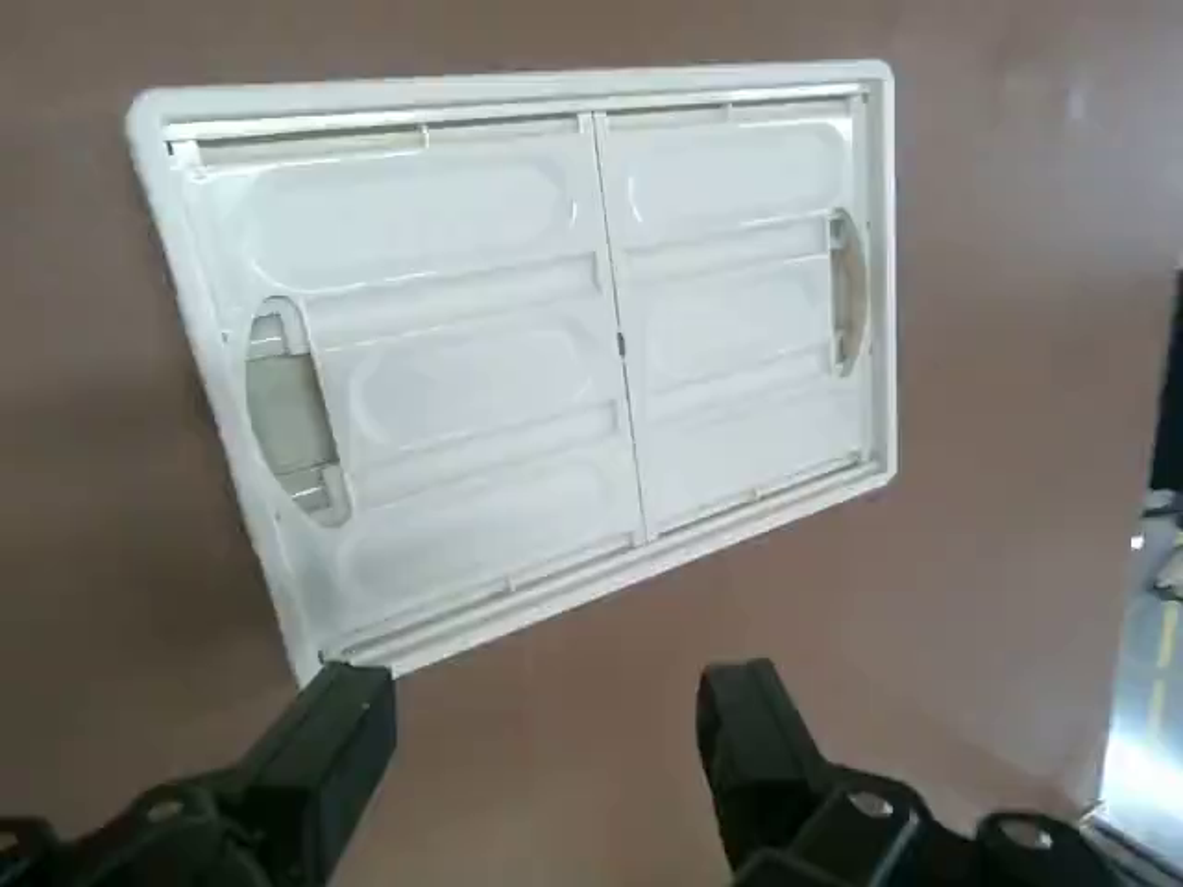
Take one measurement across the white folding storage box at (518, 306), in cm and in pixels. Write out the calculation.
Physical span ≈ 28.1 cm
Opposite edges: (508, 76), (532, 624)
Span in the image = √((532 - 508)² + (624 - 76)²) = 549 px
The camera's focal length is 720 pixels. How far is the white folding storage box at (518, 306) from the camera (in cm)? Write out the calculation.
Distance from the camera = focal length × physical span / span in the image = 720 × 28.1 / 549 = 36.9 cm
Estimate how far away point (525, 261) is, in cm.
37.0
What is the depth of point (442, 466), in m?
0.37
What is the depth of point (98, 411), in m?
0.32
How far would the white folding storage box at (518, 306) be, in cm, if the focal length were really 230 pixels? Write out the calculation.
Distance from the camera = focal length × physical span / span in the image = 230 × 28.1 / 549 = 11.8 cm
